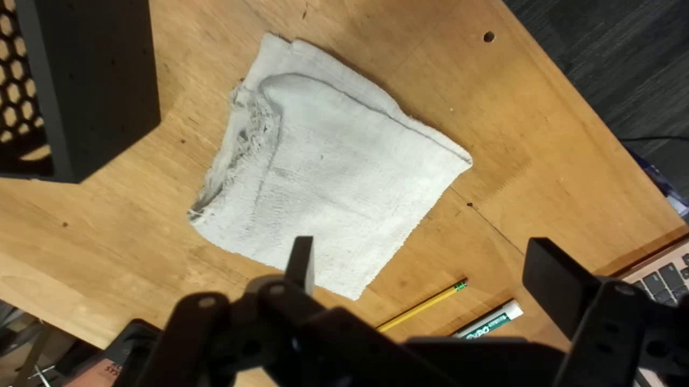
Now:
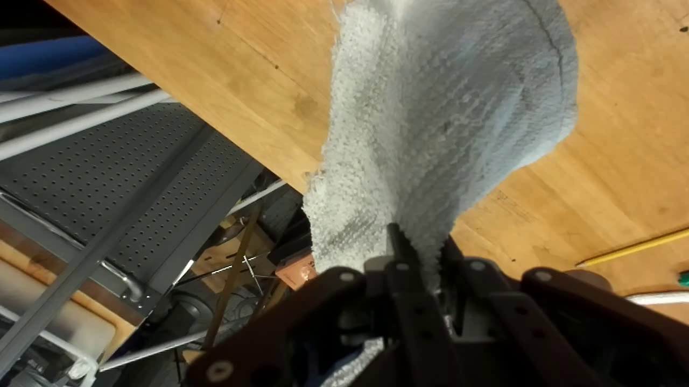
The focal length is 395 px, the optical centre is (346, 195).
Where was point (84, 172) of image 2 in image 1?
out of view
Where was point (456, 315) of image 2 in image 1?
on the gripper
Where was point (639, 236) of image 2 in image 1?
[392, 311]
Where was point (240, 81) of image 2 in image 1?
out of view
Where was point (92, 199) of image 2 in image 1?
out of view
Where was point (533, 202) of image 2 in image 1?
hidden
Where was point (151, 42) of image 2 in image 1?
out of view
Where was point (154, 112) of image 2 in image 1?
out of view
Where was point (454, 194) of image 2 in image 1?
moved
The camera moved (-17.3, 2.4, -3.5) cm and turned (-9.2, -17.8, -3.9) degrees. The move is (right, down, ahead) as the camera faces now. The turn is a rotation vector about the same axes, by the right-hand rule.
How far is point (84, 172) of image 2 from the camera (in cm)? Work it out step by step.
Same point in image 1: out of view, so can't triangulate
Depth: about 100.5 cm
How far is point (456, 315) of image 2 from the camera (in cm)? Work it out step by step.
Same point in image 1: it moves with the camera, so can't triangulate
Depth: about 13.1 cm
